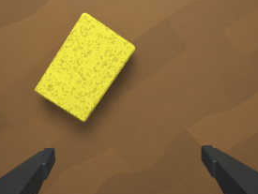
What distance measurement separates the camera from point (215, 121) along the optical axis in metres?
0.32

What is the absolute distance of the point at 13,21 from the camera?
27.5 cm

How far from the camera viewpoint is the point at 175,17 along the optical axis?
283mm

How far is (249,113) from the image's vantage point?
12.43 inches

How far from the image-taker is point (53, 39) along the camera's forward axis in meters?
0.28
